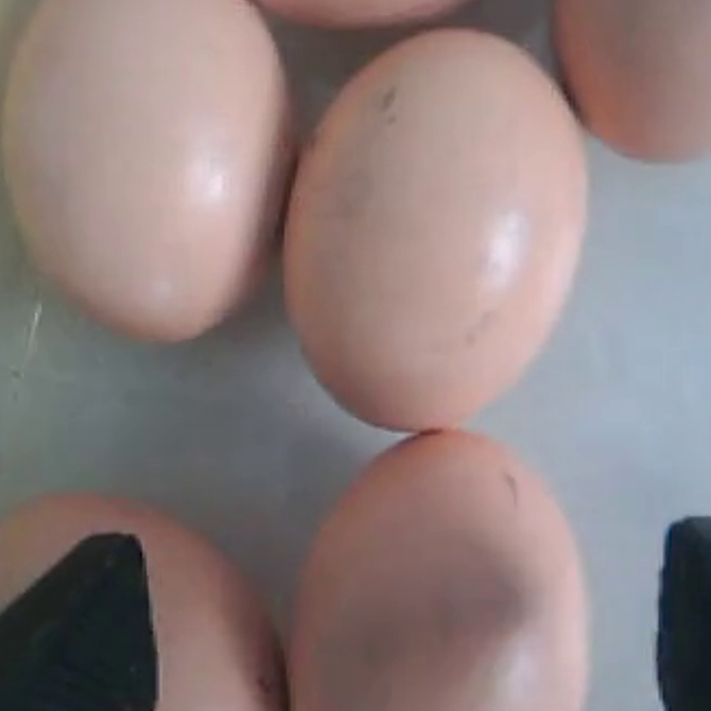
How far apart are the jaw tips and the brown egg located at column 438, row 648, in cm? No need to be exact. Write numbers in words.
Two centimetres.
